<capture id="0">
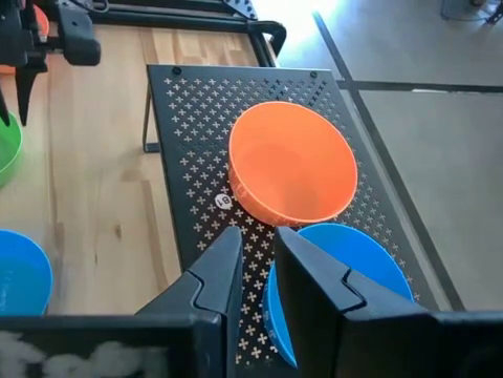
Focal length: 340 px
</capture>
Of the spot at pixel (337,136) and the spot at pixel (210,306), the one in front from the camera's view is the spot at pixel (210,306).
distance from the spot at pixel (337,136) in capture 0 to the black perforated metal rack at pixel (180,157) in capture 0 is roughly 14.9 cm
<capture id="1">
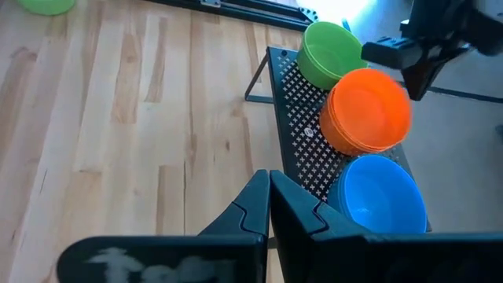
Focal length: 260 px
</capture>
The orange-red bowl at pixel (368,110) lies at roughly 41.2 cm from the camera.
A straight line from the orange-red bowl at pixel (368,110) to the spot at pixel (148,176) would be 38.3 cm long.
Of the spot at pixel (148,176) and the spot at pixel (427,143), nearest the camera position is the spot at pixel (148,176).
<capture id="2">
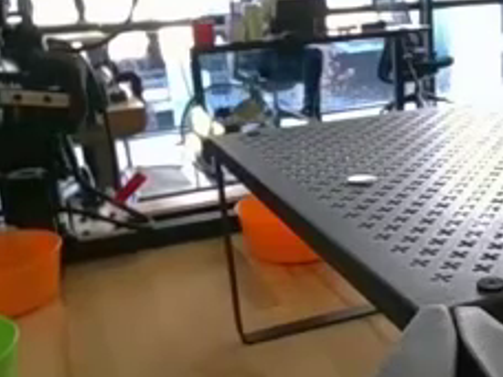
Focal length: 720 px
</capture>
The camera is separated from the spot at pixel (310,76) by 406.6 cm.
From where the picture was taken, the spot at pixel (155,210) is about 82.2 cm away.
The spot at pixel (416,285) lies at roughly 22.9 cm from the camera.
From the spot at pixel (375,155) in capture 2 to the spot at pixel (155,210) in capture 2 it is 45.3 cm.
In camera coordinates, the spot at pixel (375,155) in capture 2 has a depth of 40.5 cm.
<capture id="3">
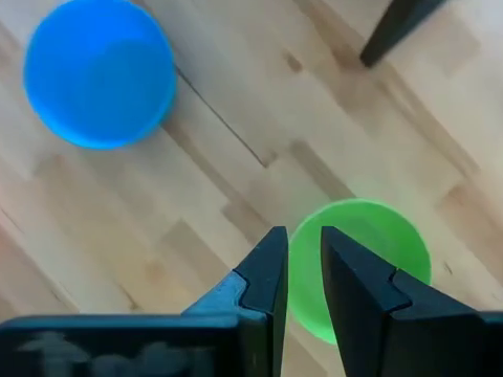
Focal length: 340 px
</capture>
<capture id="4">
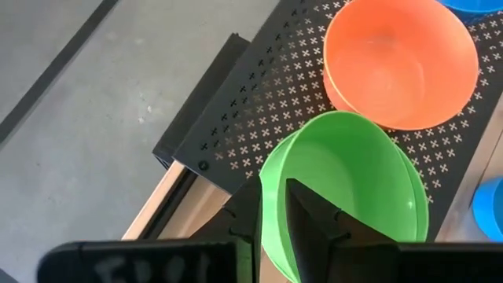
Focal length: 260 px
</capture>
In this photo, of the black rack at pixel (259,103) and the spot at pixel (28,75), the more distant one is the spot at pixel (28,75).
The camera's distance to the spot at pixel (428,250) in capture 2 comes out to 25.7 cm.
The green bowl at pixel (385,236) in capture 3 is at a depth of 28.0 cm.
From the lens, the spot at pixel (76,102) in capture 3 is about 31.7 cm away.
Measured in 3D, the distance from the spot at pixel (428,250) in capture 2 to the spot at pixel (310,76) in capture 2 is 387.4 cm.
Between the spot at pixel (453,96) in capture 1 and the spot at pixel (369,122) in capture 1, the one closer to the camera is the spot at pixel (369,122) in capture 1.
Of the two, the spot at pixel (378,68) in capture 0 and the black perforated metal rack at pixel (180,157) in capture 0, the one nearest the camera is the black perforated metal rack at pixel (180,157) in capture 0.
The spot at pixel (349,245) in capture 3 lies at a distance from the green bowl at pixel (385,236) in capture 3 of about 21.2 cm.
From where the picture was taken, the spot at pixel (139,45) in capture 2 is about 420.1 cm away.
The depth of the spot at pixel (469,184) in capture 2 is 33.2 cm.
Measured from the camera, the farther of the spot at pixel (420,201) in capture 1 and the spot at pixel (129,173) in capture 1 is the spot at pixel (129,173) in capture 1.
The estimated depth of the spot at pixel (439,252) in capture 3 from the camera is 29.9 cm.
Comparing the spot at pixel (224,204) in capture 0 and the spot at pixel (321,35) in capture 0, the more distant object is the spot at pixel (321,35) in capture 0.
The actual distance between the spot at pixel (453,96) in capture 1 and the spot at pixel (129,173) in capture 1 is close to 317.1 cm.
